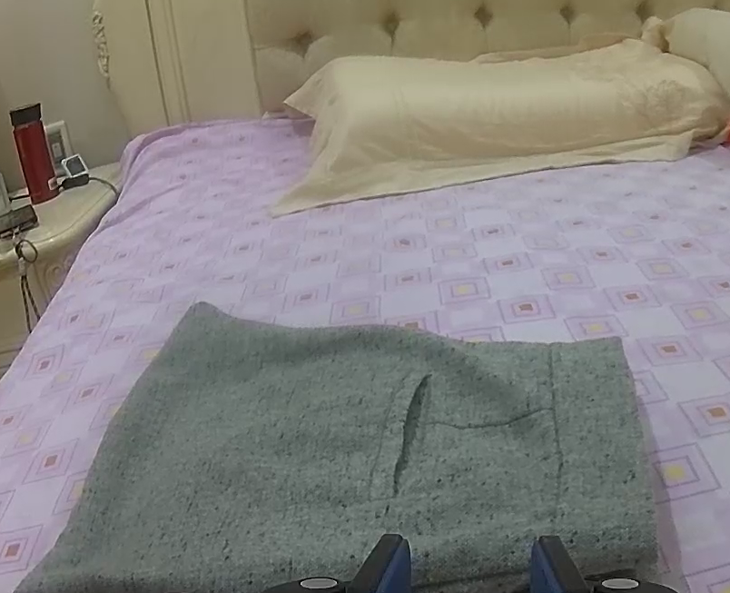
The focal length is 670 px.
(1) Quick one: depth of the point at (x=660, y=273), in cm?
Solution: 51.5 cm
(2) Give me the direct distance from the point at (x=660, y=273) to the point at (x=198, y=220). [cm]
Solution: 55.3 cm
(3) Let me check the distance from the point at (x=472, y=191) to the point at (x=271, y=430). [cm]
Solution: 50.3 cm
